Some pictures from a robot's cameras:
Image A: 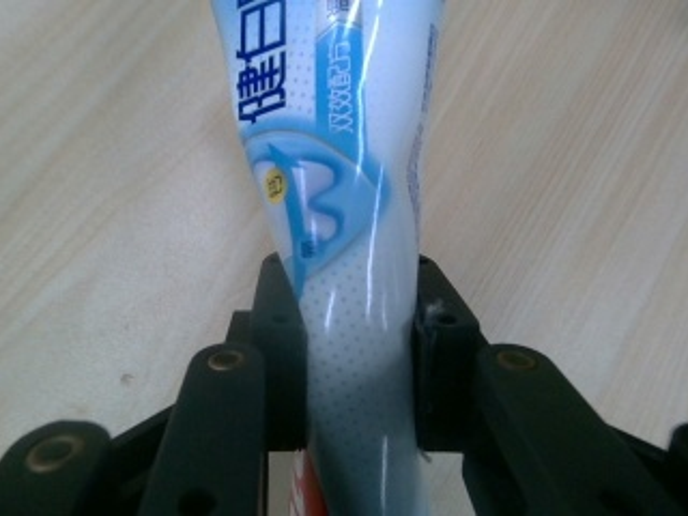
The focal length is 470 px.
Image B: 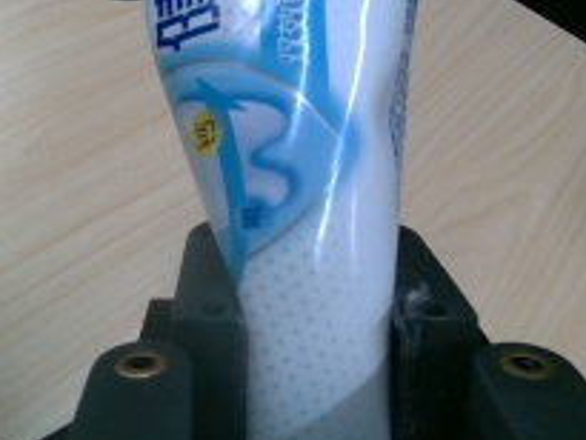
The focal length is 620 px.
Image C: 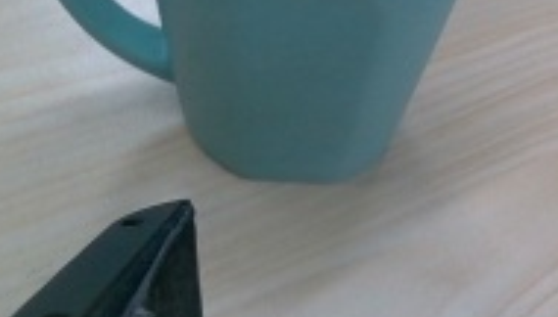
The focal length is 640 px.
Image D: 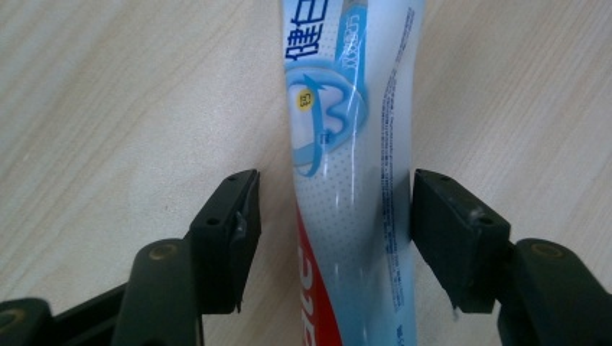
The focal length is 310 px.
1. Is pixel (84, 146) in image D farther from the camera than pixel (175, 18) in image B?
Yes
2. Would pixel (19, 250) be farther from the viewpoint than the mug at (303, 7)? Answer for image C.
Yes
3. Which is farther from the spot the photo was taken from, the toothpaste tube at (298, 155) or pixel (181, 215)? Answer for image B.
pixel (181, 215)
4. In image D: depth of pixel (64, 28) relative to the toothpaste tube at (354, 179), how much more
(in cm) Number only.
2.3
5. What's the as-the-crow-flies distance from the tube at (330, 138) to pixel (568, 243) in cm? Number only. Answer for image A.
11.8
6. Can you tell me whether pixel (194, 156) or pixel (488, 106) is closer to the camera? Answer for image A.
pixel (194, 156)
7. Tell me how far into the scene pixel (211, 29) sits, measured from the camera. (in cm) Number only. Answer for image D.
10.9
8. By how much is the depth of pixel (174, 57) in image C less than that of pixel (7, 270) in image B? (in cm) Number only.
6.2
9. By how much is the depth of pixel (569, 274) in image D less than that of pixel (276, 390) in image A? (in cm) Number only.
2.0
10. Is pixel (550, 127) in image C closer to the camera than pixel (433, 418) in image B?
No
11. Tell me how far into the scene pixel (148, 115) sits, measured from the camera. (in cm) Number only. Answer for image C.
21.7
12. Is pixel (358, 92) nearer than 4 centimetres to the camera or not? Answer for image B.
No
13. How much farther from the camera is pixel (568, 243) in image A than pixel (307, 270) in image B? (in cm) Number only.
8.4
